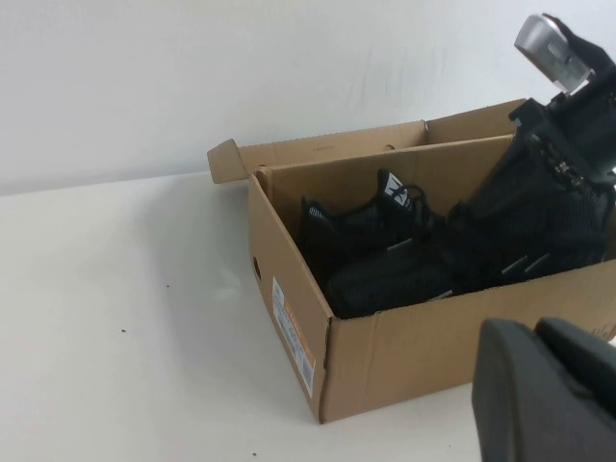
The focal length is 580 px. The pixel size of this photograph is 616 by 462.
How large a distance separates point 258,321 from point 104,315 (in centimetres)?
15.2

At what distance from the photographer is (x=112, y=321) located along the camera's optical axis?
1.887 feet

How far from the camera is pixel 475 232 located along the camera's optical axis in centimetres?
53.3

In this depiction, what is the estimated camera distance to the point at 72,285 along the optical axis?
61.2cm

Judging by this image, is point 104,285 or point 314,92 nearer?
point 104,285

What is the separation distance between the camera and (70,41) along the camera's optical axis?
66.3 cm

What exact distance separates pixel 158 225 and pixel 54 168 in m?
0.171

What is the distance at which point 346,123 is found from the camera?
857mm

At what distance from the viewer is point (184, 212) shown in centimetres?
72.9

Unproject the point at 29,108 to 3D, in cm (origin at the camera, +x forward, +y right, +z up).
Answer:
(69.5, -32.5, 16.1)

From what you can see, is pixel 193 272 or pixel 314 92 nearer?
pixel 193 272

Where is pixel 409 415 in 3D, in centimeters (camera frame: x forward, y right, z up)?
(51.1, 9.1, -14.9)

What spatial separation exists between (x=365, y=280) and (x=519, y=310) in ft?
0.450

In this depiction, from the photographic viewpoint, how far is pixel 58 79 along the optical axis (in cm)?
68.5

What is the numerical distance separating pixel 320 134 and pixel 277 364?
0.415 metres

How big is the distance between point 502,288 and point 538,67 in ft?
0.545

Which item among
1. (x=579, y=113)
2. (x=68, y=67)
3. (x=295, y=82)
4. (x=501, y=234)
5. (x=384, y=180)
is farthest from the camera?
(x=295, y=82)

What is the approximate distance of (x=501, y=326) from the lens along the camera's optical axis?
107 mm

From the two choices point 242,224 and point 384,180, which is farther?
point 242,224

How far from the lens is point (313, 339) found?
1.507 feet

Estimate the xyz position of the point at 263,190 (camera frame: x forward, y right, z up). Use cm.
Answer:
(58.1, -4.1, 5.4)

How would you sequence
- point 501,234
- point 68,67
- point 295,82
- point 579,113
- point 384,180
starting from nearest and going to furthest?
point 579,113
point 501,234
point 384,180
point 68,67
point 295,82

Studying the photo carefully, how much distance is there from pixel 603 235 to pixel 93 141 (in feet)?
1.938
